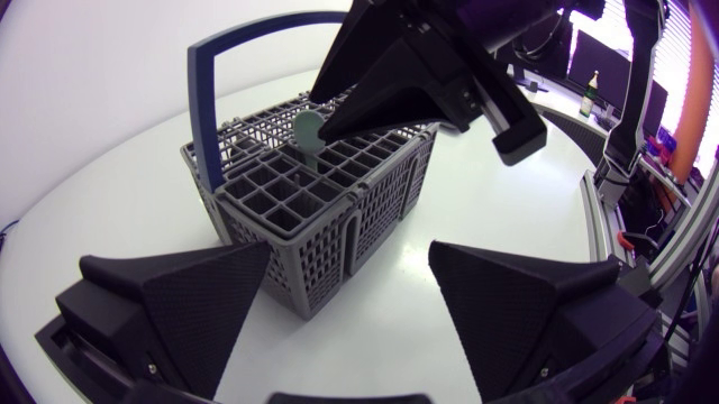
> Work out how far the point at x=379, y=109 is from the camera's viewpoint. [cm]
13.1 cm.
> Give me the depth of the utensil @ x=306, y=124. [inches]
6.5 in.
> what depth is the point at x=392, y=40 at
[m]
0.144 m.
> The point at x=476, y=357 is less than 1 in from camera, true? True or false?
False.
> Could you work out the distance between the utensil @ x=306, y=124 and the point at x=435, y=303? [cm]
19.5 cm.
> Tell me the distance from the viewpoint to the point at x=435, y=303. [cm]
21.3 cm.
